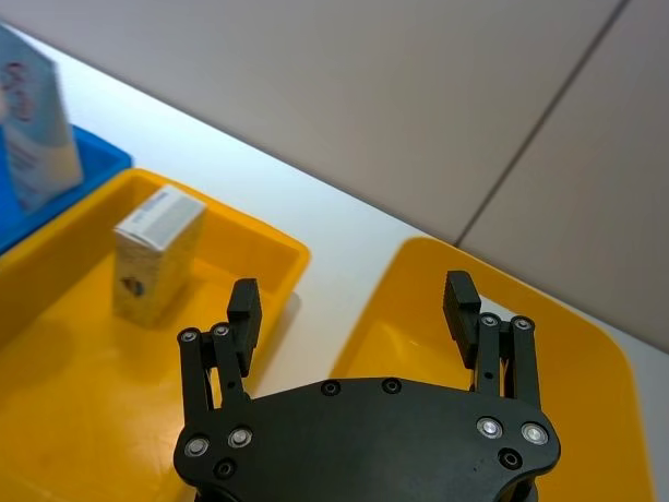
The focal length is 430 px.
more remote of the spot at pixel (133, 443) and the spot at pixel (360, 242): the spot at pixel (360, 242)
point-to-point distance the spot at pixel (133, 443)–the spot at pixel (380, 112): 409 millimeters
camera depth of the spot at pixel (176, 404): 313 millimeters
